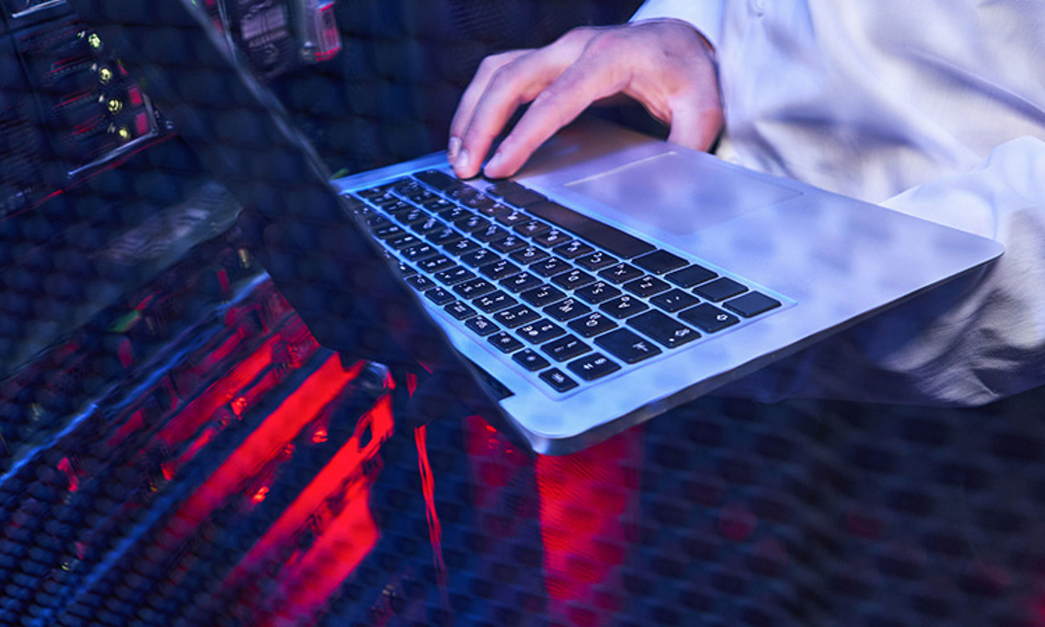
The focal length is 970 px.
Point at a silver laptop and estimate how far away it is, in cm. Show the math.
Pixel: (638, 271)
Opposite edges: (403, 271), (994, 256)
Size in pixels = sqrt((994 - 403)^2 + (271 - 256)^2) = 591 px
Real size: about 30.7 cm
Distance from the camera = focal length * real size / size in pixels = 970 * 30.7 / 591 = 50.4 cm
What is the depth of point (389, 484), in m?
0.571
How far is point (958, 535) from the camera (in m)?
0.513
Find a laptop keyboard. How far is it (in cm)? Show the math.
Pixel: (549, 279)
Opposite edges: (352, 210), (775, 307)
Size in pixels = sqrt((775 - 352)^2 + (307 - 210)^2) = 434 px
Real size: about 22.9 cm
Distance from the camera = focal length * real size / size in pixels = 970 * 22.9 / 434 = 51.2 cm
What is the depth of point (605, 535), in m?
0.576
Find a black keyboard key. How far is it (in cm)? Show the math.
Pixel: (591, 230)
Opposite edges: (530, 205), (647, 252)
Size in pixels = sqrt((647 - 530)^2 + (252 - 205)^2) = 126 px
Real size: about 7.2 cm
Distance from the camera = focal length * real size / size in pixels = 970 * 7.2 / 126 = 55.4 cm
